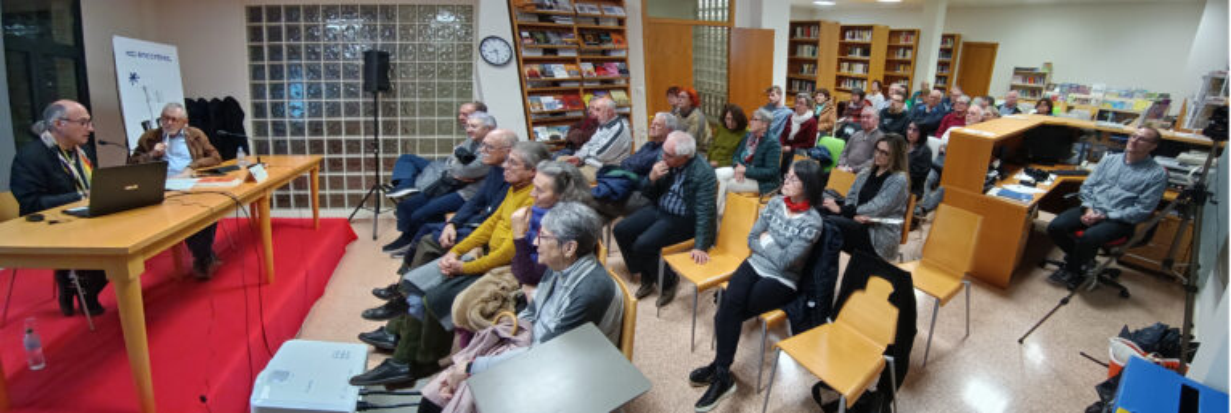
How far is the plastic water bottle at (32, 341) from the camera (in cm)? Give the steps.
Edges: (27, 318), (38, 370)
Actual size ≈ 21.9 cm
Size in pixels = √((38 − 27)² + (370 − 318)²) = 53 px
Focal length ≈ 550 px
Depth = focal length × actual size / size in pixels = 550 × 21.9 / 53 = 227.3 cm
